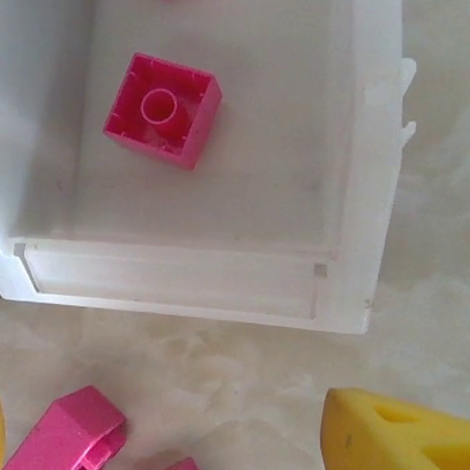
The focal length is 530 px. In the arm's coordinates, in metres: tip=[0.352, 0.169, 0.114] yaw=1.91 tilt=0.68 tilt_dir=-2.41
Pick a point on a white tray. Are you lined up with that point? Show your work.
White tray: at (365, 155)
Spot straight below the gripper: (246, 360)
Gap right in the picture ~ 0.038 m
Gap up in the picture ~ 0.051 m
Picture right, in the arm's axes = (cos(yaw), sin(yaw)) = (cos(1.91), sin(1.91)) = (-0.333, 0.943)
Picture up, in the arm's axes = (-sin(yaw), cos(yaw)) = (-0.943, -0.333)
Move = gap right * picture right + gap up * picture up = 0.038 * (-0.333, 0.943) + 0.051 * (-0.943, -0.333) = (-0.061, 0.019) m
Target = tip + move = (0.352, 0.169) + (-0.061, 0.019) = (0.291, 0.188) m
Length of the move = sqrt((-0.061)**2 + 0.019**2) = 0.064 m
Lined up (within 0.02 m)? 0.064 >= 0.02, so no
